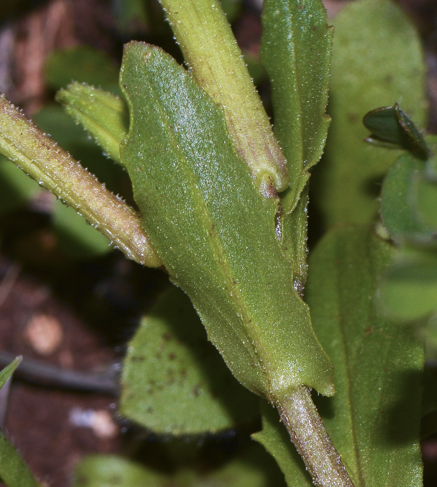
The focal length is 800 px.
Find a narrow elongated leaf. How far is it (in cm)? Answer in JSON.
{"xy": [215, 228], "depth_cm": 4.4}
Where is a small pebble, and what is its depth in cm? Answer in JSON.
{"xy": [44, 334], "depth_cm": 7.6}
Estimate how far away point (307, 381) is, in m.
0.044
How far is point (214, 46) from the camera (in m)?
0.046
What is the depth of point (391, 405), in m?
0.047
